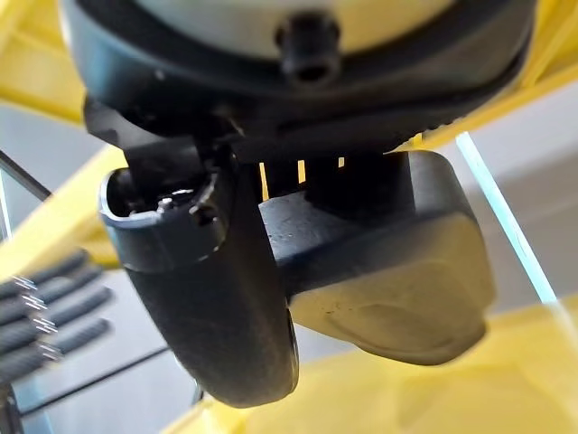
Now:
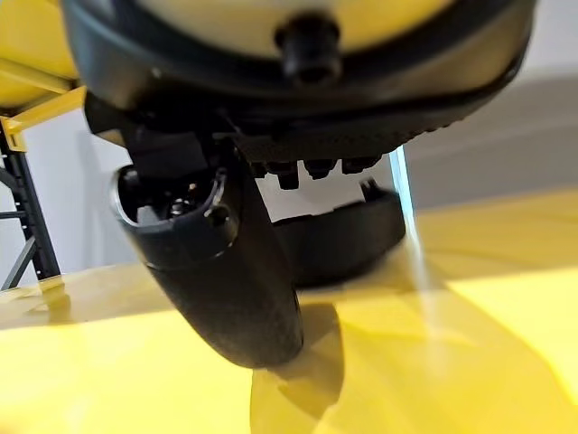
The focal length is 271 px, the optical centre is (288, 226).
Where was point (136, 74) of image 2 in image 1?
on the gripper
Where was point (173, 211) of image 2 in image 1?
on the gripper
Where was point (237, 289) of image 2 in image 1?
on the gripper
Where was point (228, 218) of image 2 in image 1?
on the gripper
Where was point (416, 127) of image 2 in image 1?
on the gripper
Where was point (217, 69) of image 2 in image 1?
on the gripper
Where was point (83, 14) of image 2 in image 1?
on the gripper
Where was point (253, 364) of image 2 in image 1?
on the gripper
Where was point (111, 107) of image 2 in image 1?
on the gripper
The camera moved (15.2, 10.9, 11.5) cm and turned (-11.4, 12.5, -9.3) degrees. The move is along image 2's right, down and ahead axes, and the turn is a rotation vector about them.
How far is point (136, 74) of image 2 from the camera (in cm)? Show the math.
Match in image 1: it moves with the camera, so can't triangulate
Depth by eye ~ 4.9 cm
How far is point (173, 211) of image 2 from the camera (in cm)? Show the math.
Match in image 1: it moves with the camera, so can't triangulate
Depth by eye ~ 5.8 cm
